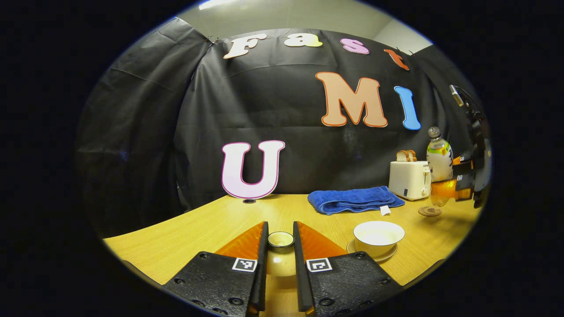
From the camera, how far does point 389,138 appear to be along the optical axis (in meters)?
0.570

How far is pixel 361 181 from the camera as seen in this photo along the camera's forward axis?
0.626 m

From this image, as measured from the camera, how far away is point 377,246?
5.01 inches

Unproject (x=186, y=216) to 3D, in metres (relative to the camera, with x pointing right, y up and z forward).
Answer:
(-0.286, -0.186, 0.319)

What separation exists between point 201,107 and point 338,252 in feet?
2.649

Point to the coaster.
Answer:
(429, 211)

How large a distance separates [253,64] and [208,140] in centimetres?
53.7

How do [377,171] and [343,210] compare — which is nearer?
[343,210]

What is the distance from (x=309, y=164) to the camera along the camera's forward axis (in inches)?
25.60

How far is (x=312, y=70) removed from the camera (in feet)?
1.859

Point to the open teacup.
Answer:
(378,235)

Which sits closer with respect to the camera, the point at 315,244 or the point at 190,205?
the point at 315,244

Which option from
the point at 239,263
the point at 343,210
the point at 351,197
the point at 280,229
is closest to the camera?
the point at 239,263

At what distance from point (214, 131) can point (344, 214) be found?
682 mm

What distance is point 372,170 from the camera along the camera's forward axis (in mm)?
610

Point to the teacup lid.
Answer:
[280,240]

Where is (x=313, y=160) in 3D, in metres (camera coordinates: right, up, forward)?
(0.144, 0.004, 0.644)

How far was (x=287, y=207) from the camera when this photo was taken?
0.484 metres

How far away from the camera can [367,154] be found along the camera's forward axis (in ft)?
1.979

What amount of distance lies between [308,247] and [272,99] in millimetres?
682
